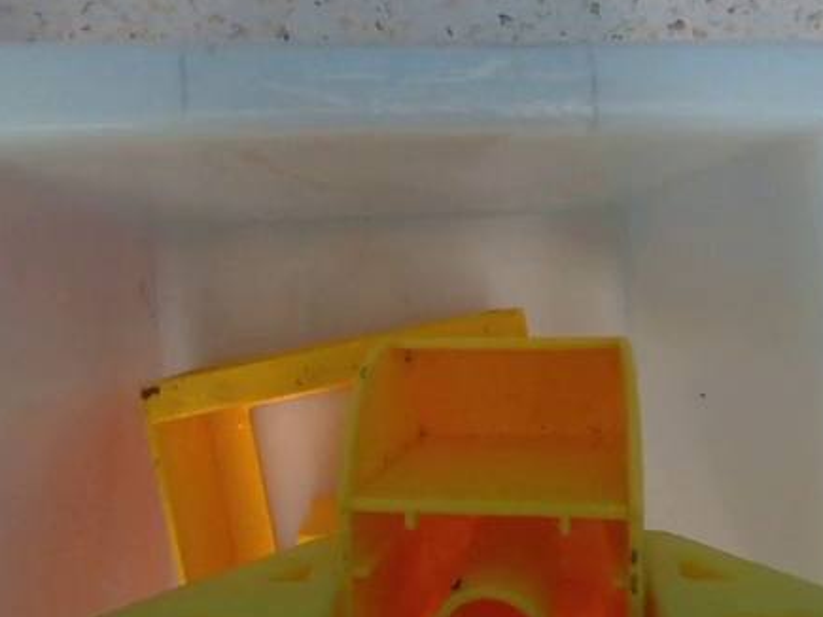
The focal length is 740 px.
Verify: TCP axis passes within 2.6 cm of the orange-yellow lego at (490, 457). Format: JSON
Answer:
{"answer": true}
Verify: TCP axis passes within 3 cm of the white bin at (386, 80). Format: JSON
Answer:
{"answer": false}
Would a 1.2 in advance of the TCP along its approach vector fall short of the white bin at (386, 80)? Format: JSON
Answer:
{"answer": false}
